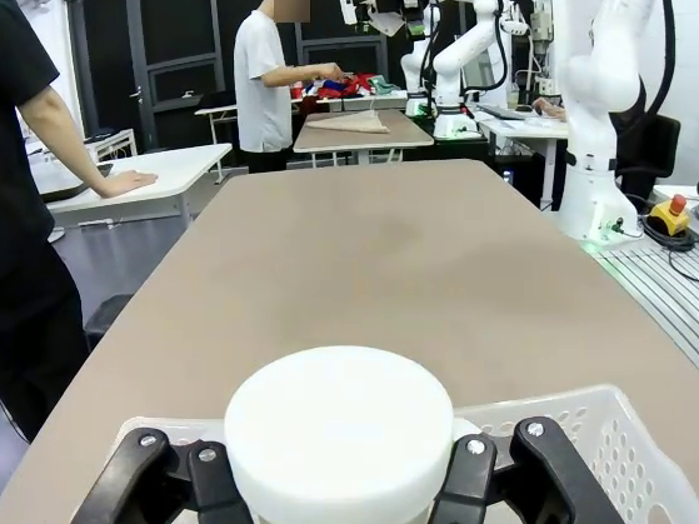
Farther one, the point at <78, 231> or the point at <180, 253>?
the point at <78, 231>
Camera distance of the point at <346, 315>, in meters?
0.459 meters
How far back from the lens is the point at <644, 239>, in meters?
0.851 meters
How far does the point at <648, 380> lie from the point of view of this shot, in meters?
0.322 meters
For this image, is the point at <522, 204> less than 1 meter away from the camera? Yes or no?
yes
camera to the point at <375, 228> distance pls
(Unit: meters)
0.670 meters
